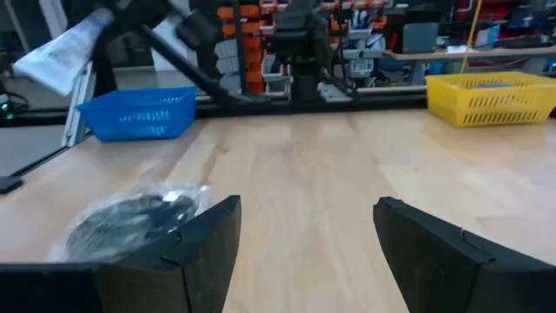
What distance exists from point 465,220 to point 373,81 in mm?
1861

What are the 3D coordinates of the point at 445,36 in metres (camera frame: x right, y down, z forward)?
(1.121, -0.813, 1.873)

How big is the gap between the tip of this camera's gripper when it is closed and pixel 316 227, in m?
0.122

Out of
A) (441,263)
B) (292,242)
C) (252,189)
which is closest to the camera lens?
(441,263)

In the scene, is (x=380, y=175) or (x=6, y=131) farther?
(x=6, y=131)

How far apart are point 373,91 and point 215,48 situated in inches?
76.00

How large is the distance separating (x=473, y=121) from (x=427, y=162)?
148 mm

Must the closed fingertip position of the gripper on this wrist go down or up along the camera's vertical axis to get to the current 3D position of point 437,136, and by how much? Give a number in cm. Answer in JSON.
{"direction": "up", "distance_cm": 4.9}

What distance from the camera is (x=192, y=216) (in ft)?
0.793

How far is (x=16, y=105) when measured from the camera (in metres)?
0.517

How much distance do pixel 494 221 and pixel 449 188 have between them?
0.050 meters

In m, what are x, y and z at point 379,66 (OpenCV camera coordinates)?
(0.680, -0.617, 1.890)

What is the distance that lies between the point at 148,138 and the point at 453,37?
2.169m

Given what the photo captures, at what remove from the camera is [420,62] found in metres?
1.775

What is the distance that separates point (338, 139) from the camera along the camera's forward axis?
388mm

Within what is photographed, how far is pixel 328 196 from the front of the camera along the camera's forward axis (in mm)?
262

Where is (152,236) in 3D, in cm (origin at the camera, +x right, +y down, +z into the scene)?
(-9.8, 6.0, 21.7)

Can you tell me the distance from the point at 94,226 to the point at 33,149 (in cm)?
27.4

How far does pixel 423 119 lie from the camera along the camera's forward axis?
44.5 centimetres

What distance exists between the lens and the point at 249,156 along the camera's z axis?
354 millimetres

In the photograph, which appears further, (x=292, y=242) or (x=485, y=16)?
(x=485, y=16)

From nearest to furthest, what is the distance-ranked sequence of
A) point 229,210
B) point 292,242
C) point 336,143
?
point 229,210 → point 292,242 → point 336,143

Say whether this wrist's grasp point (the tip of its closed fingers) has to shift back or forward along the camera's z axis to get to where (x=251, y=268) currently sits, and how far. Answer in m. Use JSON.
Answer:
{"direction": "forward", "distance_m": 0.080}

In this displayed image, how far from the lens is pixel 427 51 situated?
1780mm

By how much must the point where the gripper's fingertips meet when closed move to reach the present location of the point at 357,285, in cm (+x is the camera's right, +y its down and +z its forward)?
(3.8, 6.0, 6.3)

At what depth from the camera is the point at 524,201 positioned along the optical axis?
24.0 centimetres

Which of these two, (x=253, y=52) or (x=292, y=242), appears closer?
(x=292, y=242)
